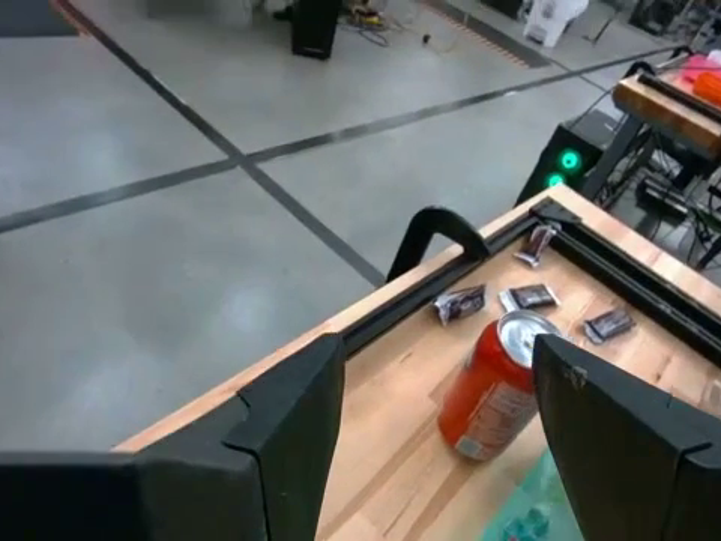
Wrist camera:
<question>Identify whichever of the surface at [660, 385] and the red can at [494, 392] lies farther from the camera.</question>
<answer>The surface at [660, 385].</answer>
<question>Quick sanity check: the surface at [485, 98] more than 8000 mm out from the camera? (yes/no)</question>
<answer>No.</answer>
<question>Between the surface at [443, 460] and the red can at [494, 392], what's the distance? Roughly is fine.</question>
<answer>89 mm.</answer>
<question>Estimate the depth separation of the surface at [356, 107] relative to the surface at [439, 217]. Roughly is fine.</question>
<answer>2251 mm.</answer>
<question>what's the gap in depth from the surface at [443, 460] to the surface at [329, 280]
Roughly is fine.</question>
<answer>1350 mm.</answer>
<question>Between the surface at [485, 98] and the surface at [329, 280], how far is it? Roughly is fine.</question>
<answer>2354 mm.</answer>
